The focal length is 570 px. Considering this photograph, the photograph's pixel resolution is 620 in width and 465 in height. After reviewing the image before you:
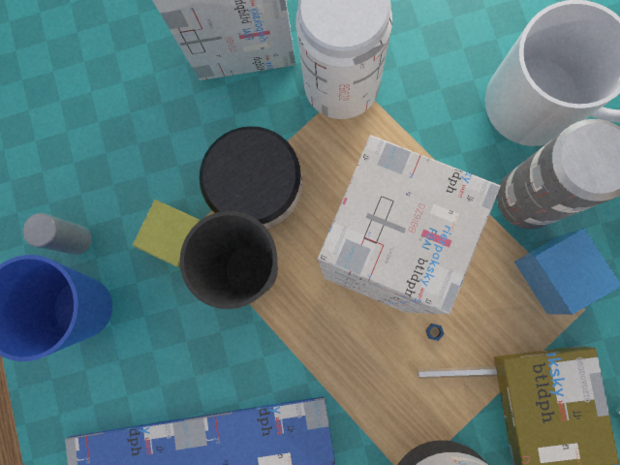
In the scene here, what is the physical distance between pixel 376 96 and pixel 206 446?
32.7 centimetres

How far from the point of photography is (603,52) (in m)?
0.44

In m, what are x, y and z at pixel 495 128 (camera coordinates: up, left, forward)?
(0.091, -0.161, 0.500)

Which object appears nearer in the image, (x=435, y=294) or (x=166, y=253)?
(x=435, y=294)

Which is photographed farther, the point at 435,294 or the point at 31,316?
the point at 31,316

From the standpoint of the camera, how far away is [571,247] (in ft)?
1.42

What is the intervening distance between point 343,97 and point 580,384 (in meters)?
0.29

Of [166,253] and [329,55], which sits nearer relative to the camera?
[329,55]

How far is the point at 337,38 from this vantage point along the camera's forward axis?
374 mm

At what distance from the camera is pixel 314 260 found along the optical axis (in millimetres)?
491

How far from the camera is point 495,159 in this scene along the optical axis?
49.6 centimetres

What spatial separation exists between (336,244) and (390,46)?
0.28 metres

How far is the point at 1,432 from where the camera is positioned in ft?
4.21

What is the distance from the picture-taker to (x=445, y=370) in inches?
18.43

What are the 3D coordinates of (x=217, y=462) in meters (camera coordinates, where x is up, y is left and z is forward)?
(-0.188, 0.076, 0.463)

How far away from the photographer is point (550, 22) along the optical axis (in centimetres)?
43.9

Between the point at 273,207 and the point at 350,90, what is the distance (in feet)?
0.36
